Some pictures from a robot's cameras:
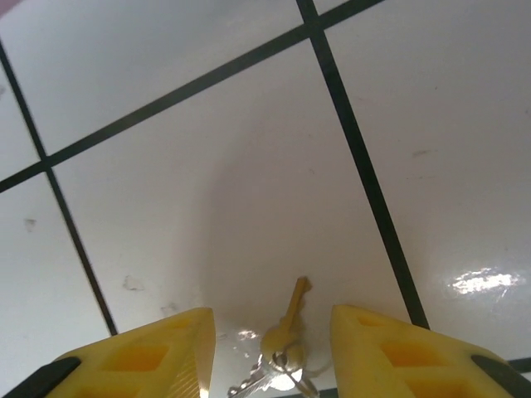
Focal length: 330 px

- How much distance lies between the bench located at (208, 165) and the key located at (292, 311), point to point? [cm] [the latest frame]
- 5.0 cm
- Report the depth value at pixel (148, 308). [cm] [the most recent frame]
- 11.1 cm
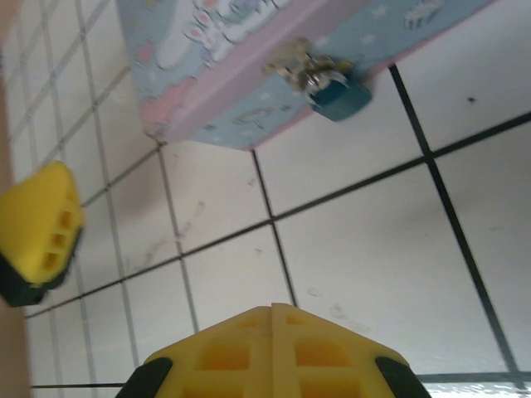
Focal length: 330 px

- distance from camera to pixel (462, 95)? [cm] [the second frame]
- 14.8 cm
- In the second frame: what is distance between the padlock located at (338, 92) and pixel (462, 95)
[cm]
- 5.5 cm
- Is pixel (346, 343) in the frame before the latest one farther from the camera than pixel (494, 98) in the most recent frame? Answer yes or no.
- no
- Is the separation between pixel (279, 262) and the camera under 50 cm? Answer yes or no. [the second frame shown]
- yes
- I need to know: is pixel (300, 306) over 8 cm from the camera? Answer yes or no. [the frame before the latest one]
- yes
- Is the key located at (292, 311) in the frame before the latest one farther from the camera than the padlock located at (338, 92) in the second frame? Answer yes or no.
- no
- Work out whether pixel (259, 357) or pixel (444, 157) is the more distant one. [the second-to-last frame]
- pixel (259, 357)
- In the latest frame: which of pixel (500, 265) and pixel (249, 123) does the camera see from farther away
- pixel (249, 123)
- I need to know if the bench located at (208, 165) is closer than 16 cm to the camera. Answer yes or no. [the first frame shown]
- yes
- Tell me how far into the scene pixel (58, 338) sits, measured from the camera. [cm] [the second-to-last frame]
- 12.5 cm
